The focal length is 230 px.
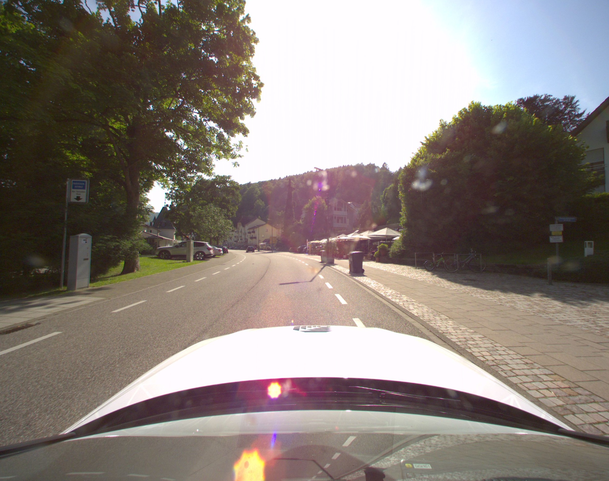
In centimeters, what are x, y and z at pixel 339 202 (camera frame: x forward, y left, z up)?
(6231, -832, 979)

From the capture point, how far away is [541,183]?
11.9 m

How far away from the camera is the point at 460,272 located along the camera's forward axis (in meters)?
10.3

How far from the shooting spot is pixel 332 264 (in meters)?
16.3

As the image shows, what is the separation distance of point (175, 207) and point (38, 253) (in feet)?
214

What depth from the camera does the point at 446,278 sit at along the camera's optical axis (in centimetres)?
901

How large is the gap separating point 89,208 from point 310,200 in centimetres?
5151

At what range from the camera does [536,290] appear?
21.0 ft

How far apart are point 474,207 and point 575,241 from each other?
6.76 m

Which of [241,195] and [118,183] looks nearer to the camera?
[118,183]

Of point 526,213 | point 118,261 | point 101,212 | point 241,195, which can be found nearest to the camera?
point 101,212

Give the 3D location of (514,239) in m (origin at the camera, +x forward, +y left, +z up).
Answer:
(14.56, -13.15, 0.00)

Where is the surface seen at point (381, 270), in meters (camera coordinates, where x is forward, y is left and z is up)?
(12.14, -3.86, -1.63)

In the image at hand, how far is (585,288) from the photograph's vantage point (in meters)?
6.41

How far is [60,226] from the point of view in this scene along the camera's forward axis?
7093 mm

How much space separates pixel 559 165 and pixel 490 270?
7.01 meters

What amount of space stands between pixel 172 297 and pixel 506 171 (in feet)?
54.7

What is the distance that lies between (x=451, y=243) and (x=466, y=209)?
86.9 inches

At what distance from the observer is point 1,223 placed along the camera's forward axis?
6245 mm

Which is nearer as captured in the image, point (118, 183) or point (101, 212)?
point (101, 212)

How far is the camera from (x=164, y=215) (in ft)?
205

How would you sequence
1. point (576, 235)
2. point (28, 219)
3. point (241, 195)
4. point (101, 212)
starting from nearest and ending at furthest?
point (28, 219) < point (101, 212) < point (576, 235) < point (241, 195)

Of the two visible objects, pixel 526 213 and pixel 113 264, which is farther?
pixel 526 213
